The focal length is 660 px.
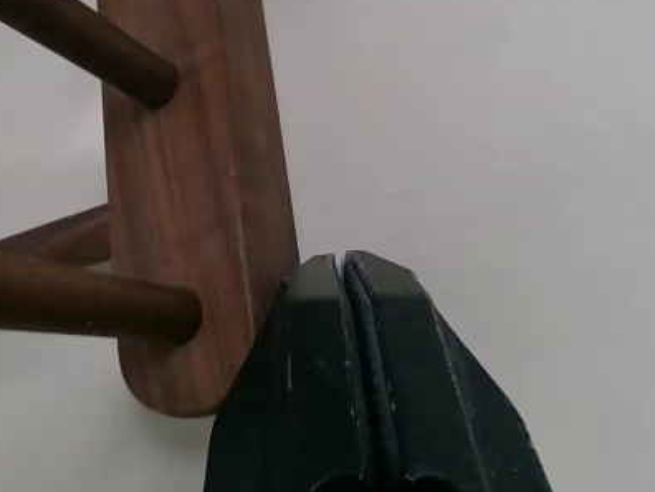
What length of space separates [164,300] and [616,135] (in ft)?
0.222

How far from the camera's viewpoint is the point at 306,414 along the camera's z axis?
6.3 centimetres

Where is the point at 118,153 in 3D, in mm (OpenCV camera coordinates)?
(-37, -16, 113)

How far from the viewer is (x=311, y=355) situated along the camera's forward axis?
2.70 inches

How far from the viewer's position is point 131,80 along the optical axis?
10.3 cm

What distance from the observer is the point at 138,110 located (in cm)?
11.1

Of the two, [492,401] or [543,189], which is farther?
[543,189]

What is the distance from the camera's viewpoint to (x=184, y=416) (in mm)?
95

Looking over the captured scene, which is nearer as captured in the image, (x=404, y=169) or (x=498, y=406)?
(x=498, y=406)

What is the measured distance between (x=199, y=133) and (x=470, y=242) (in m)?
0.046

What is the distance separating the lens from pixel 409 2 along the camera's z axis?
10.6 centimetres

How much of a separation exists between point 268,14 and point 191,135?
0.99 inches

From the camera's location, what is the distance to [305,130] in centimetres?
10.6

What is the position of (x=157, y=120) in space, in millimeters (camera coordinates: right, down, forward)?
(-29, -22, 110)

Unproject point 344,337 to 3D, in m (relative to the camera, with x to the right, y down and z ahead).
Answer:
(0.002, 0.010, 0.071)

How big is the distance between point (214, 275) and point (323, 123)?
30 mm

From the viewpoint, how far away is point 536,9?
0.332ft

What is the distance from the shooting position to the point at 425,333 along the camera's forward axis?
0.073 m

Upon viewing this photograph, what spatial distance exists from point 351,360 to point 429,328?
0.011 meters

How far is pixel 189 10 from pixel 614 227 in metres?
0.077

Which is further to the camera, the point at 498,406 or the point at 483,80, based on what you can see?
the point at 483,80
